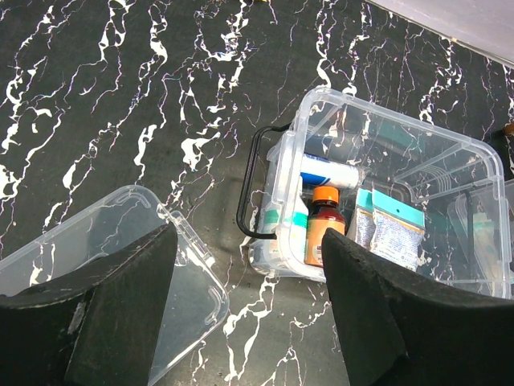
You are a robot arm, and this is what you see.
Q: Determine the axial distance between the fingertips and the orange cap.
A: approx. 0.146 metres
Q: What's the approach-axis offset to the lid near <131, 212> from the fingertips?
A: approx. 0.114 metres
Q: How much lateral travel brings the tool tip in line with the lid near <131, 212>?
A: left 0.124 metres
